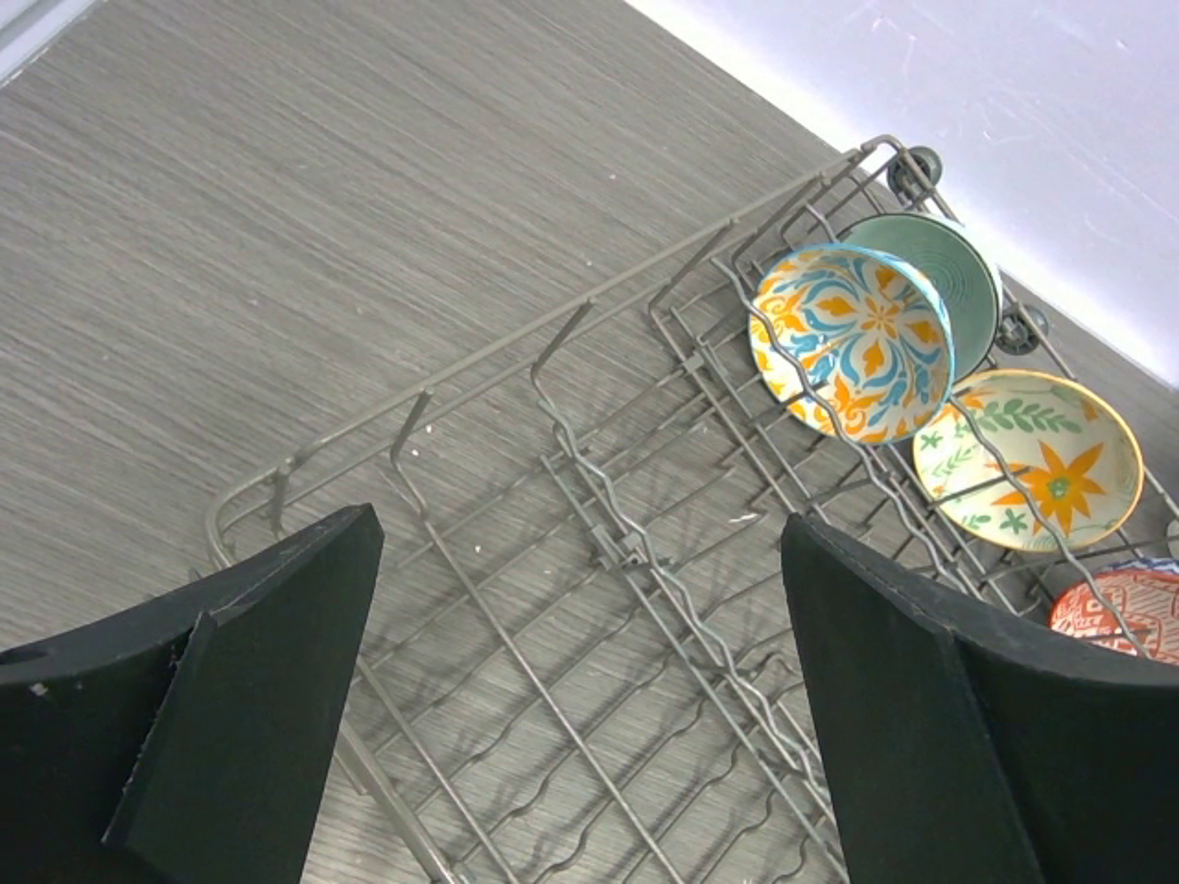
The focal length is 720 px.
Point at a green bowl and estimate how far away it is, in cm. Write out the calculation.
Position in the image: (931, 244)
Endpoints: (886, 214), (992, 341)
Apparent span = √((992 - 886)² + (341 - 214)²) = 165 px
Actual span ≈ 9.1 cm
Distance = focal length · actual span / apparent span = 720 · 9.1 / 165 = 39.7 cm
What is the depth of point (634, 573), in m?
0.37
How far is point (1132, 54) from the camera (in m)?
0.47
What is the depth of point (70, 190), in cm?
33.1
